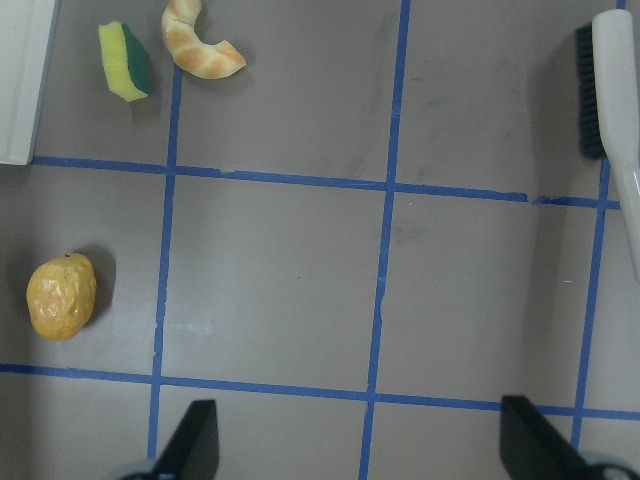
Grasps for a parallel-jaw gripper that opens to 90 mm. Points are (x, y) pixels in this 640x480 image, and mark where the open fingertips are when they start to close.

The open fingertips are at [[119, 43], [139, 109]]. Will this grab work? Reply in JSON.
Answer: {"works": false, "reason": "finger_hits_object"}

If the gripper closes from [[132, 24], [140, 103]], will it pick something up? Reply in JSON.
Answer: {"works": true}

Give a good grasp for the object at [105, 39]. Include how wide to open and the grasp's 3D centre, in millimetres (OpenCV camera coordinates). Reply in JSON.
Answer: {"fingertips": [[124, 107], [128, 23]], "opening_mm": 89, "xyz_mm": [-215, -184, 496]}

